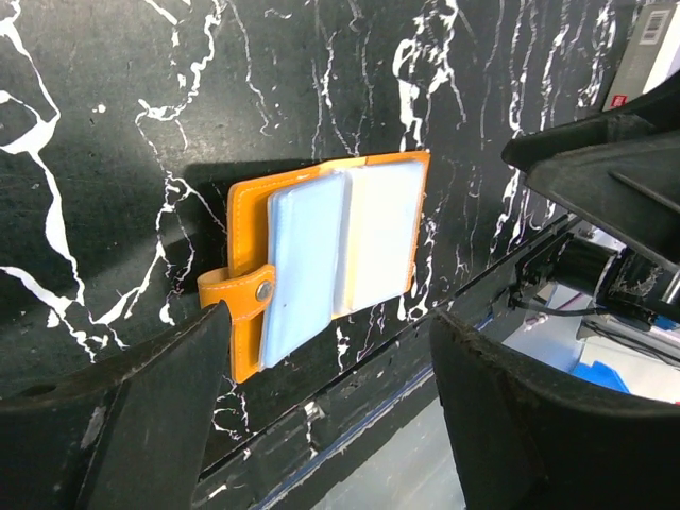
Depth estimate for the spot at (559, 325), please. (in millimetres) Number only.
682
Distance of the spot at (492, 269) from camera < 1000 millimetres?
yes
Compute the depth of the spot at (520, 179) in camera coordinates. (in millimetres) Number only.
389
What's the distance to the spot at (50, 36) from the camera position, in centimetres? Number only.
13.0
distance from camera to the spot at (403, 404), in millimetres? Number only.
392
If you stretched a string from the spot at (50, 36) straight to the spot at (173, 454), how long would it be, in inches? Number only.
5.2
